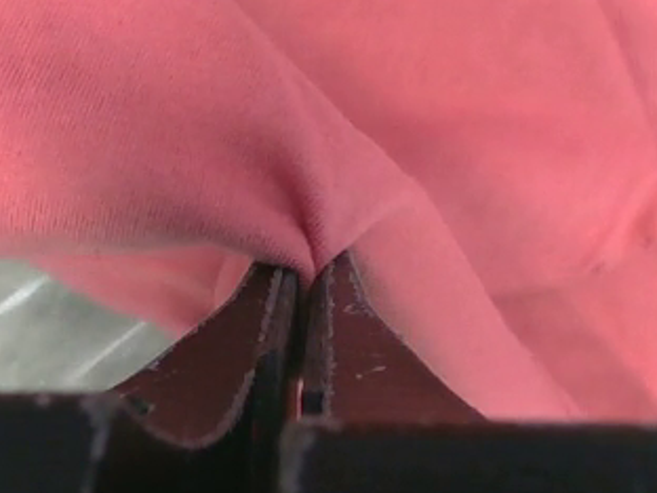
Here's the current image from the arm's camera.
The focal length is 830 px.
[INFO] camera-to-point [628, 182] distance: 28 centimetres
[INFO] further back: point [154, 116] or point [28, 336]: point [28, 336]
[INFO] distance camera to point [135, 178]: 16 centimetres
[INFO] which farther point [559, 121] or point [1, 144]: point [559, 121]
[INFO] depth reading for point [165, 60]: 16 centimetres
